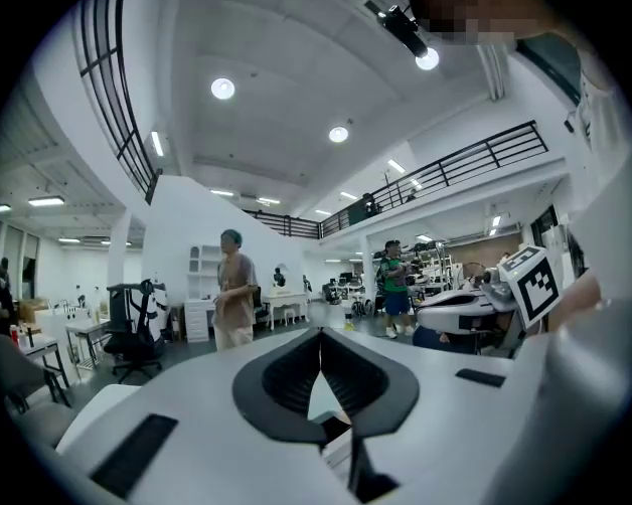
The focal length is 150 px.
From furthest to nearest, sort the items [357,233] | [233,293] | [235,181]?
[235,181] > [357,233] > [233,293]

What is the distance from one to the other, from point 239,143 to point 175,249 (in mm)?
4361

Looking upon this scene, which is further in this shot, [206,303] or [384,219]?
[384,219]

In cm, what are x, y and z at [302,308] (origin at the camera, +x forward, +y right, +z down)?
(380.0, -35.4, 145.4)

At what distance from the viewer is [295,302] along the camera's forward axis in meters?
3.539

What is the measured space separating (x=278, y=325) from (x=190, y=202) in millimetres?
3429

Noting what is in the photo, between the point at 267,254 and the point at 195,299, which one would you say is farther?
the point at 267,254

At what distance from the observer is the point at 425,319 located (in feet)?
0.523

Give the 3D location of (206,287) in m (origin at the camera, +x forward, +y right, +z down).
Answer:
(2.708, -2.250, 0.719)

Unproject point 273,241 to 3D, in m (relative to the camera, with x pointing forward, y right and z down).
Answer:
(3.947, -1.139, -0.281)

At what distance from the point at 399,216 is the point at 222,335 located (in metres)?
4.198

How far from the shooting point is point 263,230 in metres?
3.794

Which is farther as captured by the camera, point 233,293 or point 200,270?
point 200,270

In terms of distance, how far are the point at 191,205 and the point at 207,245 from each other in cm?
101.4

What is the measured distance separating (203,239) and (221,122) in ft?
12.969

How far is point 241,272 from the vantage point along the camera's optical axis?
131.2cm

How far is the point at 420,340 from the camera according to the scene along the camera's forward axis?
84.7 cm

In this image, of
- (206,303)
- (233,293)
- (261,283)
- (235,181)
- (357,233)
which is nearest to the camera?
(233,293)

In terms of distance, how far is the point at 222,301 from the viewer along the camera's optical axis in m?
1.167

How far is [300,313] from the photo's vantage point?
12.311 ft

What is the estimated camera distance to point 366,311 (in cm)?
370.0

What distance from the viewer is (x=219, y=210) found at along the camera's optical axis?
3.121m

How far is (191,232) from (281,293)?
7.964 ft
